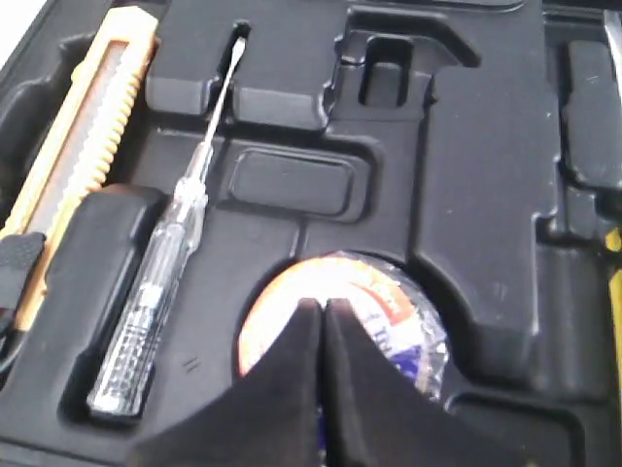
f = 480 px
(1) Is the blue-red-white tape roll at 390,302 more than 5 cm from where the picture was taken? Yes or no?
Solution: Yes
(2) I'm trying to figure out how much farther back the point at 230,30 is than the point at 159,447. Any idea?
Solution: Depth difference is 14.2 cm.
(3) What distance separates the orange utility knife at 88,146 from the camera?
Solution: Around 17.0 cm.
